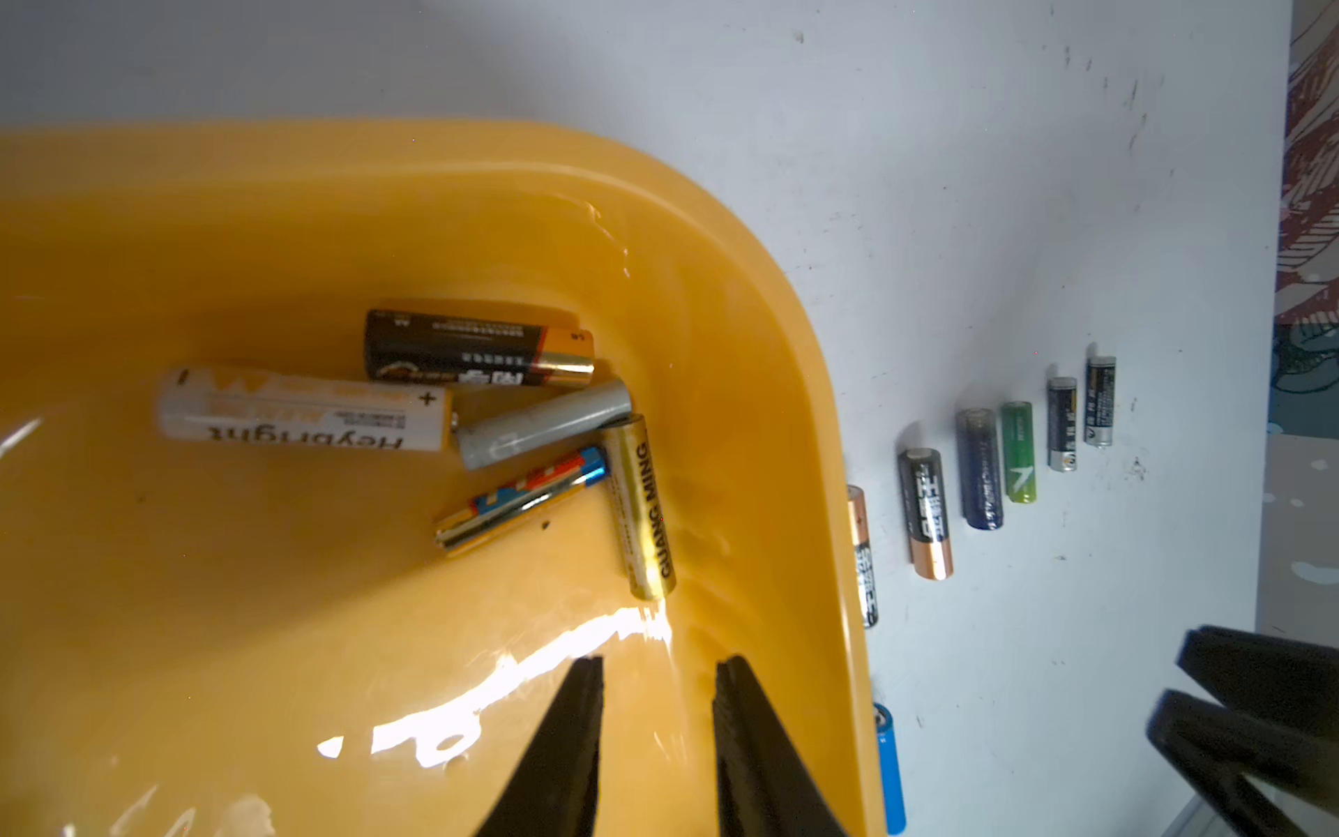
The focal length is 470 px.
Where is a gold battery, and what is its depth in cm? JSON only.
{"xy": [644, 542], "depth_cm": 13.0}
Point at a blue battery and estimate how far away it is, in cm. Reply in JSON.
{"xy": [978, 440], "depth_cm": 19.0}
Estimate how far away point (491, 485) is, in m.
0.121
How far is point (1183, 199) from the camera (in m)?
0.262
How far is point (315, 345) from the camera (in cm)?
10.3
